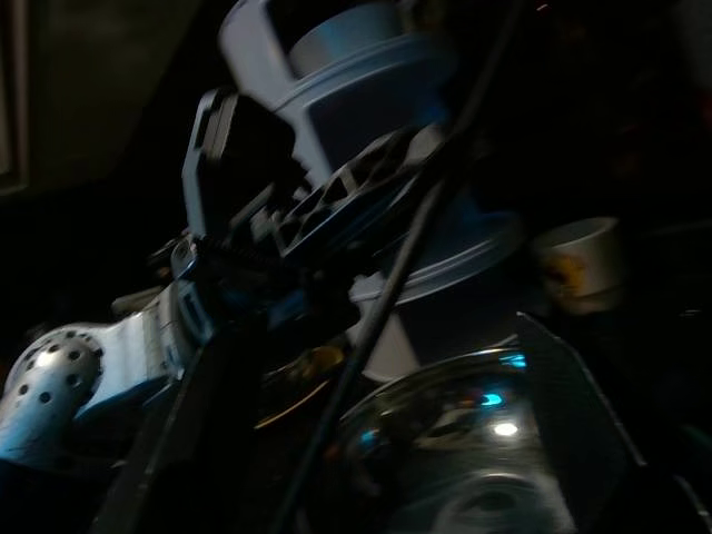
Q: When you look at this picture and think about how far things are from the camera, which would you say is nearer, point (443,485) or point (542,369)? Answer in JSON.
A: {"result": "point (542,369)"}
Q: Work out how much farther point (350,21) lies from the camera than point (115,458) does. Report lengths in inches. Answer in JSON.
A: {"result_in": 8.2}
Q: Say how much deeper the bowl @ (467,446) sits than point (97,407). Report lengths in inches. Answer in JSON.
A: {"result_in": 2.1}
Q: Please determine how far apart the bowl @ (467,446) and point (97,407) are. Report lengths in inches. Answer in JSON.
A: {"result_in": 8.0}
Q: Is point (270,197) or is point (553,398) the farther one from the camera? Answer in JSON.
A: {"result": "point (270,197)"}
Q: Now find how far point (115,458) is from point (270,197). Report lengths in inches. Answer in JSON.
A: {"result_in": 6.3}
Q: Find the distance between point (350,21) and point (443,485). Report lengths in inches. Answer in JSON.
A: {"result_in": 15.9}
